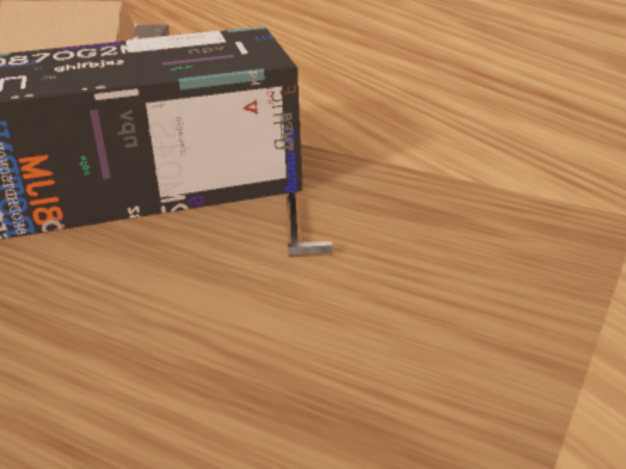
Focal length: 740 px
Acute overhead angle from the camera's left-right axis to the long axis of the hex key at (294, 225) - 87 degrees
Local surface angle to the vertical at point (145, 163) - 0 degrees
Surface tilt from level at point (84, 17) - 40 degrees
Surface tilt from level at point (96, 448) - 0 degrees
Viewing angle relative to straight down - 58 degrees
